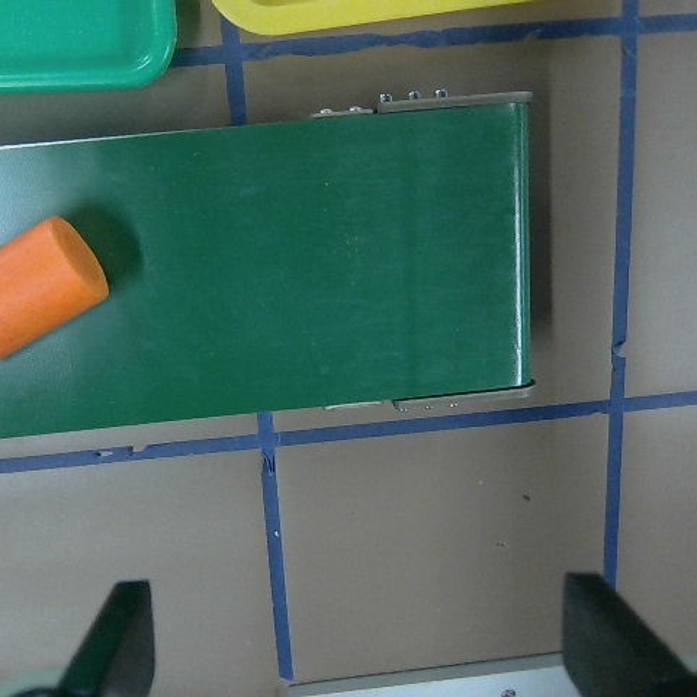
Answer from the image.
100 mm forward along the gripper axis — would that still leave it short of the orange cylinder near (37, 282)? yes
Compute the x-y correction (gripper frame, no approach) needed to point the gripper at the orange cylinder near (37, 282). 141 mm to the left, then 71 mm up
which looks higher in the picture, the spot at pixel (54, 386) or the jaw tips the spot at pixel (54, 386)
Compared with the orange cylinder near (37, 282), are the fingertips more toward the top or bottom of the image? bottom
